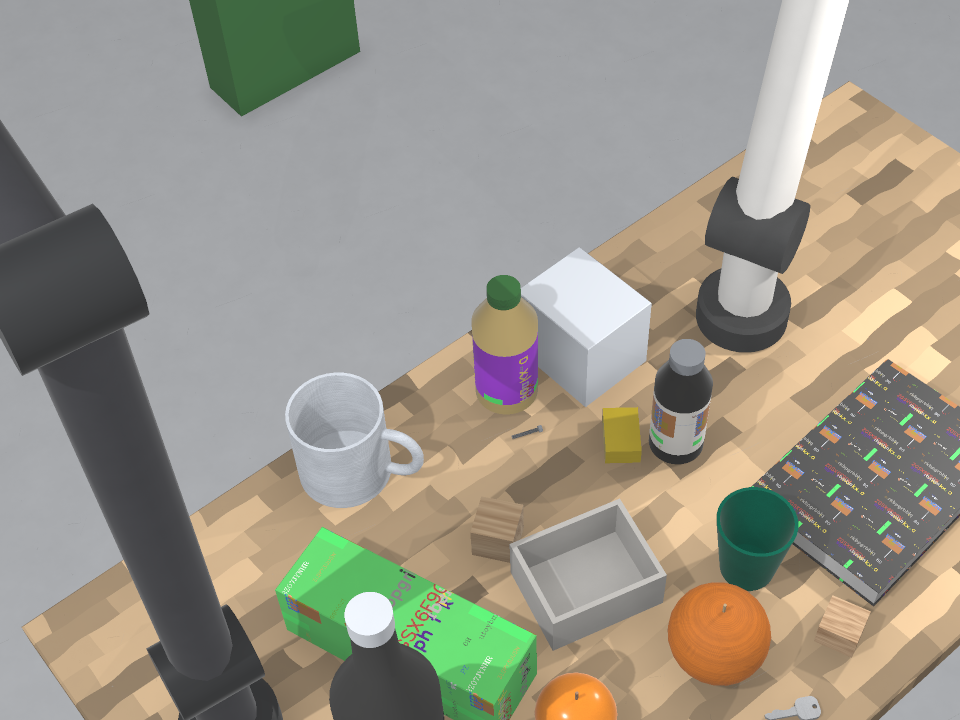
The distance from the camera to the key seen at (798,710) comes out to 114cm.
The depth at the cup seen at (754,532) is 123cm.
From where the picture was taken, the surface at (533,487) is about 129cm away.
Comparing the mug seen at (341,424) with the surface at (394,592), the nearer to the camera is the surface at (394,592).
